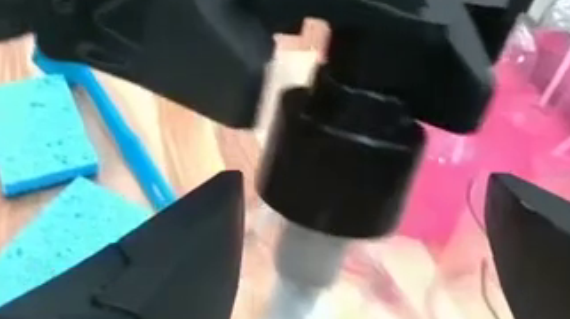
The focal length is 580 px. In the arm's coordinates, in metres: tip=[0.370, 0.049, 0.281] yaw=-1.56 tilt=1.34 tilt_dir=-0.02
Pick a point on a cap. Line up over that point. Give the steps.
Cap: at (338, 158)
Where the gripper would land: (362, 223)
Gap right in the image ≈ -0.006 m
Gap up in the image ≈ 0.009 m
Image right, in the arm's axes = (cos(yaw), sin(yaw)) = (cos(-1.56), sin(-1.56)) = (0.011, -1.000)
Image up, in the arm's axes = (-sin(yaw), cos(yaw)) = (1.000, 0.011)
Move = gap right × image right + gap up × image up = -0.006 × (0.011, -1.000) + 0.009 × (1.000, 0.011) = (0.009, 0.006) m
Target = tip + move = (0.370, 0.049) + (0.009, 0.006) = (0.379, 0.055) m
Length of the move = √(0.009² + 0.006²) = 0.011 m
Lined up to begin with (within 0.02 m)? 0.011 < 0.02, so yes
